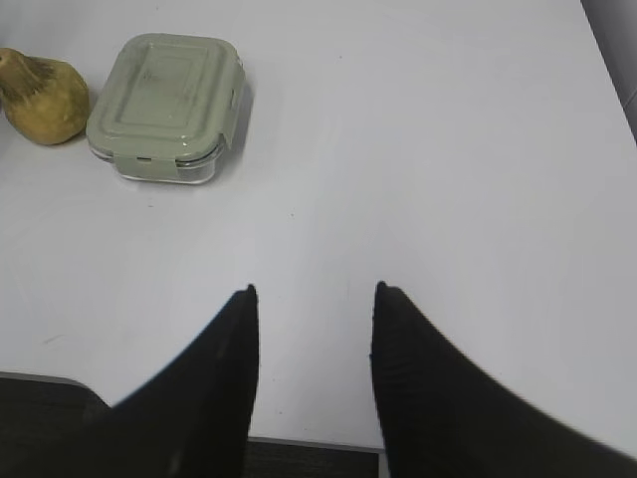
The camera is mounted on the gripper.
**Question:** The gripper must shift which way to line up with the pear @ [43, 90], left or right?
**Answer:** Left, that's it.

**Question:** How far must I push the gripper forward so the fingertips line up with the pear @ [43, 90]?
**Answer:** About 303 millimetres.

